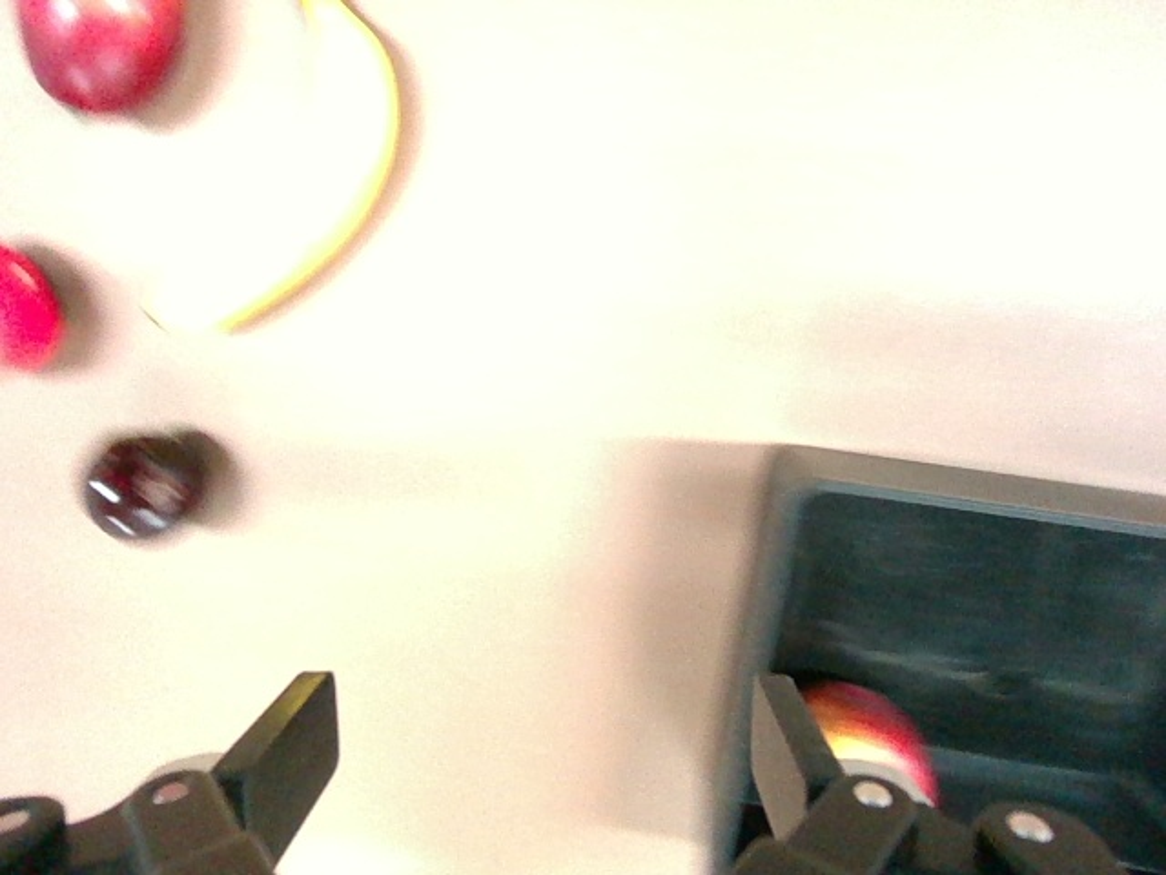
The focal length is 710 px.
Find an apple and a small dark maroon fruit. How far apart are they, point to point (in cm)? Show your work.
Apple: at (30, 308), depth ≈ 35.9 cm
Small dark maroon fruit: at (148, 482), depth ≈ 36.4 cm
Offset in the image plane ≈ 10.6 cm
Depth offset = 36.4 − 35.9 = 0.5 cm
Distance = √(offset in the image plane² + depth offset²) = √(10.6² + 0.5²) = 10.6 cm
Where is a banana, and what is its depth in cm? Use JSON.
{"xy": [347, 150], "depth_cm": 35.3}
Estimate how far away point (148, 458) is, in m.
0.37
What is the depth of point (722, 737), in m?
0.41
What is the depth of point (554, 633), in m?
0.41
